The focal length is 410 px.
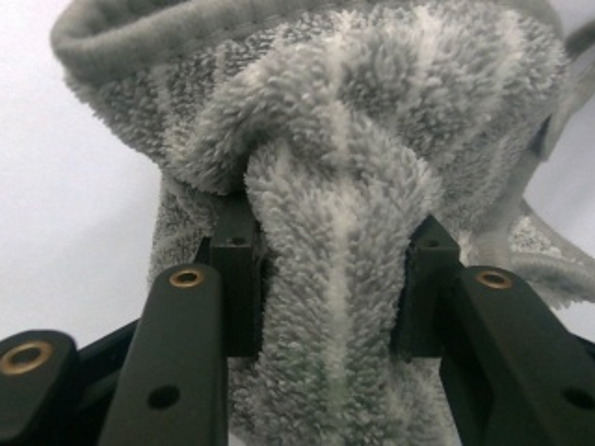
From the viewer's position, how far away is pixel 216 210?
0.098 meters

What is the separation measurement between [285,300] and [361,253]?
0.059ft

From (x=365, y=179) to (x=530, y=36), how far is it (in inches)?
1.91

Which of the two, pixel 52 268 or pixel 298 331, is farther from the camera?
pixel 52 268

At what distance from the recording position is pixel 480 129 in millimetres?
88

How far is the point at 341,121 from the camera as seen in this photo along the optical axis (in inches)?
3.00

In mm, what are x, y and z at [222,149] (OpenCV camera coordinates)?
(-16, -16, 86)

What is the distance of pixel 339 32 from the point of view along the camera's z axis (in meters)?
0.079

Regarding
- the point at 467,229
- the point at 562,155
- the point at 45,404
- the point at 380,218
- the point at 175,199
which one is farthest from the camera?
the point at 562,155

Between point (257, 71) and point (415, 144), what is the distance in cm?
3.6

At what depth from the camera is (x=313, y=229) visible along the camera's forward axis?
79 mm

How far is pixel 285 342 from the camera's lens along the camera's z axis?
8.1 centimetres

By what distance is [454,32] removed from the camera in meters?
0.081

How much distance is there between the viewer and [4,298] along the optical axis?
0.625 ft

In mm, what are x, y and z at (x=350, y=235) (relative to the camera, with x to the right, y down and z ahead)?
(10, 2, 77)

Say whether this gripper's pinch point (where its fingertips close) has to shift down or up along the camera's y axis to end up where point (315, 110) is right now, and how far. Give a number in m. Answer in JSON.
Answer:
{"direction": "up", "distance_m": 0.023}

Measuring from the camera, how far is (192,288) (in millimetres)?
72

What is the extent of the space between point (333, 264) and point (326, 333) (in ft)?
0.045

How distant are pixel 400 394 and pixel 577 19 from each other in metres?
0.326

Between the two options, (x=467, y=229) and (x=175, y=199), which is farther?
(x=467, y=229)

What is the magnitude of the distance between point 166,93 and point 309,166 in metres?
0.036

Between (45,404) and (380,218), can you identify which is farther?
(380,218)

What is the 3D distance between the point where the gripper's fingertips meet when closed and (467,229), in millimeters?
47

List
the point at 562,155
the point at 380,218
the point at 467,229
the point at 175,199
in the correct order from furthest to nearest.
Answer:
1. the point at 562,155
2. the point at 467,229
3. the point at 175,199
4. the point at 380,218

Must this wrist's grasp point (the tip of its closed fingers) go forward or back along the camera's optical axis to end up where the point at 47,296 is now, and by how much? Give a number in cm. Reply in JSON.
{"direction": "forward", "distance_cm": 7.9}

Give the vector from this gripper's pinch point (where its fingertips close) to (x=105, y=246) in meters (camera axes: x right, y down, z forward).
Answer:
(-0.107, 0.010, 0.092)

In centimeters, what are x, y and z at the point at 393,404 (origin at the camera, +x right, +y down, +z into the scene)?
(2.0, 3.8, 8.4)
